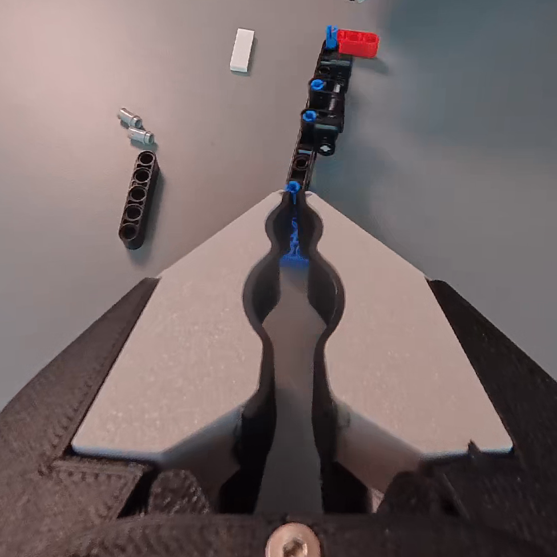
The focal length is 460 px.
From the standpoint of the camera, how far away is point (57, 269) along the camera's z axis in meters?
0.168

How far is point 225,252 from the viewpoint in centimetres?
10.5

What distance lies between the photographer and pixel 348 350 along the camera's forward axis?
0.081 m

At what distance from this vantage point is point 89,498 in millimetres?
62

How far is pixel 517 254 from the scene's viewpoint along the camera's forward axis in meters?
0.180

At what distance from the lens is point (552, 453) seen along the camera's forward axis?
0.065 meters
